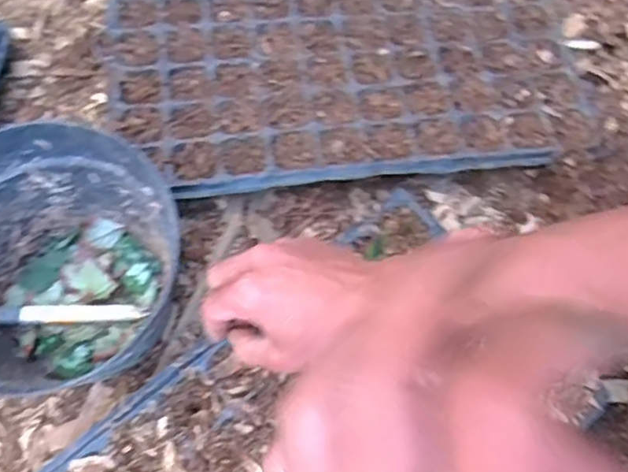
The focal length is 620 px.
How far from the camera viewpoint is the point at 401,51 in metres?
0.72

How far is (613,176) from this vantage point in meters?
0.69

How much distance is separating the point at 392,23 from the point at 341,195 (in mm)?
229

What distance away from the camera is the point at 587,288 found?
31.9cm

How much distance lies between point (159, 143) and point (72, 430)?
11.60 inches

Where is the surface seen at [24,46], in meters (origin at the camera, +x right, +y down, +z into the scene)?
(-0.351, -0.229, 0.752)

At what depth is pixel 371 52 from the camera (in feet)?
2.37

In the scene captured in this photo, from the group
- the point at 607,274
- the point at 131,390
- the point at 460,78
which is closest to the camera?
the point at 607,274

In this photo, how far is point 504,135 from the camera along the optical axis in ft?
2.21

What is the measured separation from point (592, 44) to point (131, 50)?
54.8cm

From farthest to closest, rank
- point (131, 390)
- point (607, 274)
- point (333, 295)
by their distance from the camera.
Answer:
point (131, 390)
point (333, 295)
point (607, 274)

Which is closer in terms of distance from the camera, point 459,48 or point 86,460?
point 86,460

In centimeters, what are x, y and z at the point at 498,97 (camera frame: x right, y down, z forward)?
(20.7, -15.5, 70.1)

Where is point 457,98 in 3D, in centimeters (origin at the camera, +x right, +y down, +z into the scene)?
(16.0, -15.4, 69.7)

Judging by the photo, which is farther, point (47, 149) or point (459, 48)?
point (459, 48)

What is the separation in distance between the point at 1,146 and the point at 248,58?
29.7cm

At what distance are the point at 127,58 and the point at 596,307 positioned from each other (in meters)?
0.57

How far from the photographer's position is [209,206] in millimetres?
668

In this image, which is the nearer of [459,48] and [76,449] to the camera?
[76,449]

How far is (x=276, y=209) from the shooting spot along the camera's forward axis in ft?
2.16

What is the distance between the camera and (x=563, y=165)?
2.199 ft

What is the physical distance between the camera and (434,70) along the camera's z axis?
2.333 ft

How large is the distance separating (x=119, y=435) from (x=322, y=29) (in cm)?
49.2
